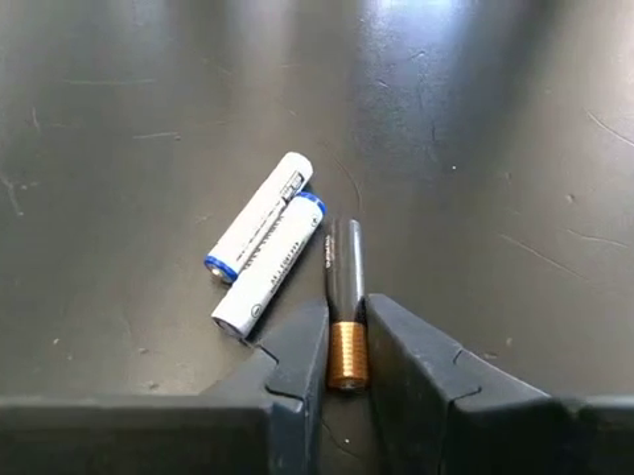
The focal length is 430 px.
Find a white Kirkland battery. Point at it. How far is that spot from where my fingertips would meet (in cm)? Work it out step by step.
Where the fingertips would meet: pixel (344, 316), depth ≈ 11.0 cm
White Kirkland battery: pixel (246, 298), depth ≈ 8.9 cm
Forward = object depth - fingertip depth = 8.9 - 11.0 = -2.1 cm
Right of the fingertips ≈ -2.2 cm
Down from the fingertips ≈ -0.7 cm
Straight-line distance = √(forward² + right² + down²) = √((-2.1)² + (-2.2)² + (-0.7)²) = 3.1 cm
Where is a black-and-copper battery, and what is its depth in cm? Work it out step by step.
Pixel: (344, 239)
Opposite edges: (344, 218), (348, 389)
Size in pixels = √((348 - 344)² + (389 - 218)²) = 171 px
Real size ≈ 4.1 cm
Depth = focal length · real size / size in pixels = 430 · 4.1 / 171 = 10.3 cm
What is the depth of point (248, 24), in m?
0.149
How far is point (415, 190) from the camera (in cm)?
11.6
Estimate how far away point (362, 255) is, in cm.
10.5
